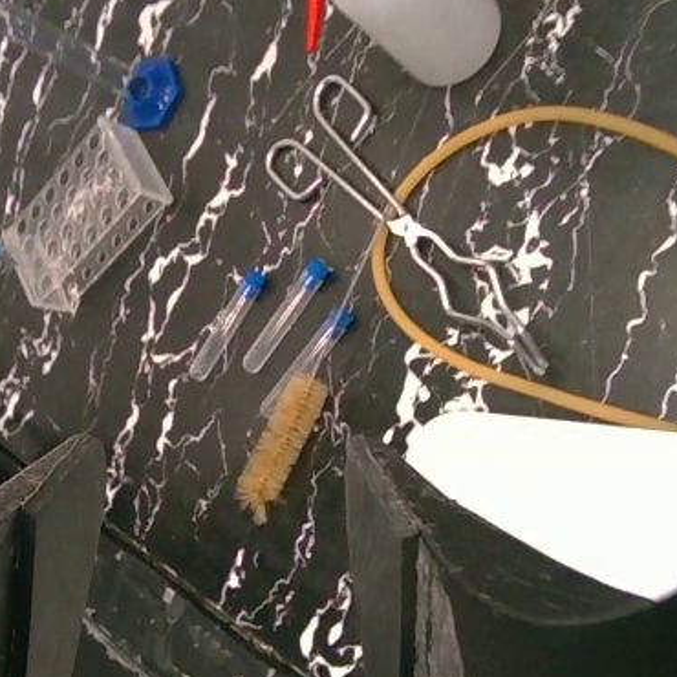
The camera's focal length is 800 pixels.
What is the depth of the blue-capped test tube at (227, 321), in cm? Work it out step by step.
True size ≈ 8.8 cm
Endpoints: (192, 378), (259, 271)
Size in pixels = √((259 - 192)² + (378 - 271)²) = 126 px
Depth = focal length × true size / size in pixels = 800 × 8.8 / 126 = 55.9 cm
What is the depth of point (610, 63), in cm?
40.5
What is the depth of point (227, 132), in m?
0.55
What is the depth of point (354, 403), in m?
0.47
